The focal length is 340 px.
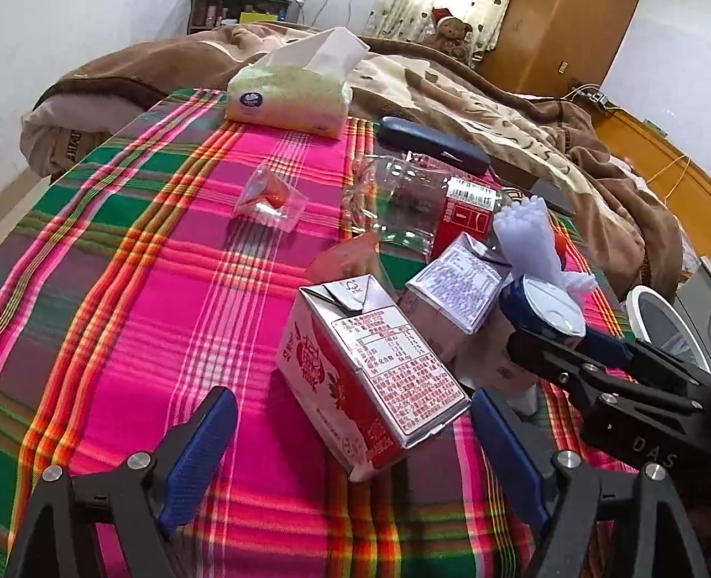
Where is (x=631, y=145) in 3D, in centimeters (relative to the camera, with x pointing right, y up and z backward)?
(138.6, 73.8, -118.3)

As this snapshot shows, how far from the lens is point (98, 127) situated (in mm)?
418

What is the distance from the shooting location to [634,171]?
1134 millimetres

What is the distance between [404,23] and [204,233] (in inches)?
100.94

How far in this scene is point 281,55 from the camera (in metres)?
0.311

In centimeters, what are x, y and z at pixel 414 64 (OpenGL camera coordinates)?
(24.8, 95.5, -121.3)

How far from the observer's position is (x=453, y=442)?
0.155 m

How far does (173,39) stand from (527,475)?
90.8 centimetres

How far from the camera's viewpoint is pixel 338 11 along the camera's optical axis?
186.3cm

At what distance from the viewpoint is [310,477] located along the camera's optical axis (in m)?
0.127

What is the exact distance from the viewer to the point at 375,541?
0.371 feet

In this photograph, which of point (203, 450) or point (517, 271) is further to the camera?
point (517, 271)

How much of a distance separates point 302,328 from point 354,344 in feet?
0.078

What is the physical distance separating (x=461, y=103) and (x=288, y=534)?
1105mm

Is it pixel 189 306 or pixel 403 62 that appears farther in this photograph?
pixel 403 62

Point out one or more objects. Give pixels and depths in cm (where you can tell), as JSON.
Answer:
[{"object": "dark glasses case", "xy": [432, 144]}, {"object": "tissue pack", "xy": [288, 99], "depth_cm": 31.8}, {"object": "red strawberry milk carton", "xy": [366, 376], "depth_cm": 10.9}, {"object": "pink plaid tablecloth", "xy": [150, 307], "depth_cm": 15.8}, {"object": "small clear cup", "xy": [269, 199]}]

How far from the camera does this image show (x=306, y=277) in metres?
0.193

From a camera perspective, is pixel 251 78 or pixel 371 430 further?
pixel 251 78
